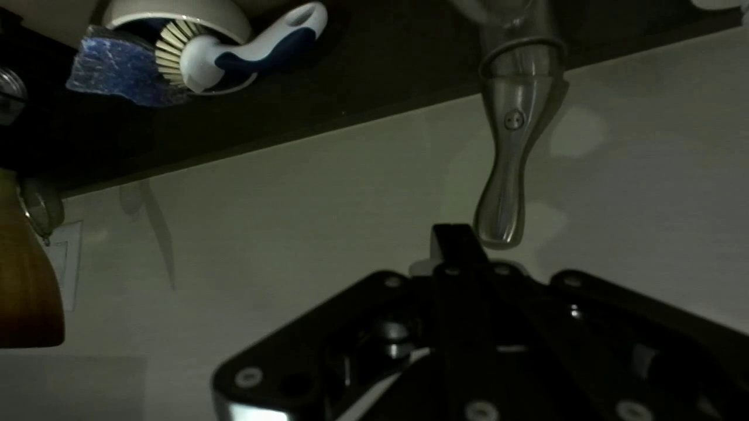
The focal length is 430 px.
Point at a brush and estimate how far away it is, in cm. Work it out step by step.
Pixel: (214, 68)
Edges: (156, 62), (314, 41)
Apparent size = √((314 - 156)² + (62 - 41)²) = 159 px
Actual size ≈ 14.1 cm
Distance = focal length × actual size / apparent size = 430 × 14.1 / 159 = 38.1 cm
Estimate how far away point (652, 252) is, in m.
0.295
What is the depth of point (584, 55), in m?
0.327
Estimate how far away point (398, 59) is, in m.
0.387
